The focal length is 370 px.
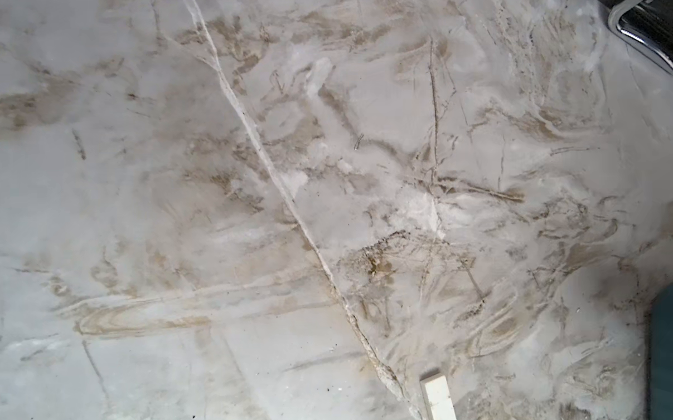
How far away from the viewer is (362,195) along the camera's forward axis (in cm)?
27.2

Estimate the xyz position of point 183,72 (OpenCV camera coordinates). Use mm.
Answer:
(-99, -82, 248)

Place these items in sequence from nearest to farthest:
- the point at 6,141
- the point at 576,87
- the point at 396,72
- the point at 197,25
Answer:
the point at 6,141, the point at 197,25, the point at 396,72, the point at 576,87

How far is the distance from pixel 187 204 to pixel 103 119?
2.67 inches

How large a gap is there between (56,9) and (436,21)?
0.26 metres

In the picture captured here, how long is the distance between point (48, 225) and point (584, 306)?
0.40 metres

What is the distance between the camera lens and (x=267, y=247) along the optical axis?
0.816 ft

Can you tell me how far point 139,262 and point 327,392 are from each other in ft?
0.48

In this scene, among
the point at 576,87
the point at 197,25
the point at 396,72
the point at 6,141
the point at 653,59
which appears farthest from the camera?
the point at 653,59

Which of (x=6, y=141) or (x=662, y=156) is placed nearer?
(x=6, y=141)

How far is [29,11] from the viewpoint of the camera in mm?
228

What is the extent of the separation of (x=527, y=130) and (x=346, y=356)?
0.23 m

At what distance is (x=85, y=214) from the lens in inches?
8.71

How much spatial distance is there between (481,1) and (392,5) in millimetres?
79

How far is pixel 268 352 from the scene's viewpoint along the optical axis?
0.788ft

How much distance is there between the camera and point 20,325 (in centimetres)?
20.4

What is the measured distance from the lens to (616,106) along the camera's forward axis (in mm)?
351

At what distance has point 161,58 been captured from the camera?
0.24 metres

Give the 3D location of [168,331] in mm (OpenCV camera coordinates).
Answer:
(-105, 71, 225)

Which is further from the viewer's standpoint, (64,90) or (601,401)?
(601,401)

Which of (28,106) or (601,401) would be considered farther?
(601,401)

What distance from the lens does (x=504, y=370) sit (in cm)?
28.8

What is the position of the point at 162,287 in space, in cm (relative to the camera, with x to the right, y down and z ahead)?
(-10.9, 4.6, 22.8)
